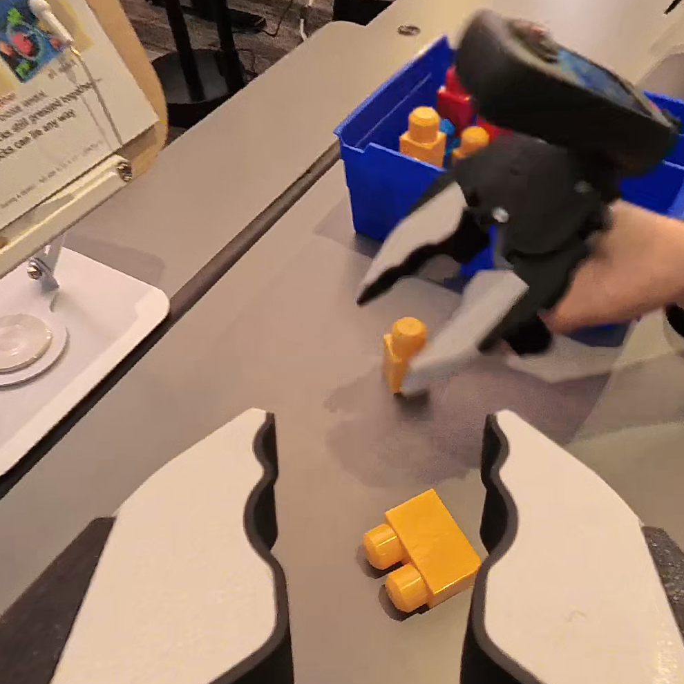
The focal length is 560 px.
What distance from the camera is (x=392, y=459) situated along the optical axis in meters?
0.409

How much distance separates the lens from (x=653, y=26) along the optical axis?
958 mm

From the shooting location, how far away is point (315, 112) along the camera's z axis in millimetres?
746

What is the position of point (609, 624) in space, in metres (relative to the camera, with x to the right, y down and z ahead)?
(0.036, 0.038, 0.066)

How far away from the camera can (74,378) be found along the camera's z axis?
18.45 inches

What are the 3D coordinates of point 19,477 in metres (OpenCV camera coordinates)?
(-0.233, 0.107, 0.415)

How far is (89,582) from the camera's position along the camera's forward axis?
0.077m

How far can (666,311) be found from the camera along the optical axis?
0.494 metres

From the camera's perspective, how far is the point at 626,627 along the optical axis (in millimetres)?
65

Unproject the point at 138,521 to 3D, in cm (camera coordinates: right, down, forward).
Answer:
(-3.3, 3.1, 8.9)

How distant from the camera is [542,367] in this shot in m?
0.464

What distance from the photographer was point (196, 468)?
0.103 metres
